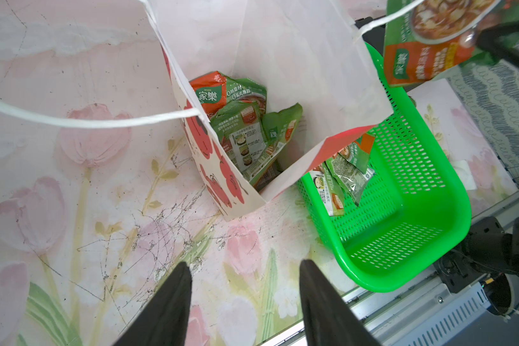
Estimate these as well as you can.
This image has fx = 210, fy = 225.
Is the separation between the green packet at pixel <347, 174> and the tool tip below 60 centimetres?
yes

I need the distance from the fingertips to the green basket at pixel <411, 219>. No need to be exact.
~44 centimetres

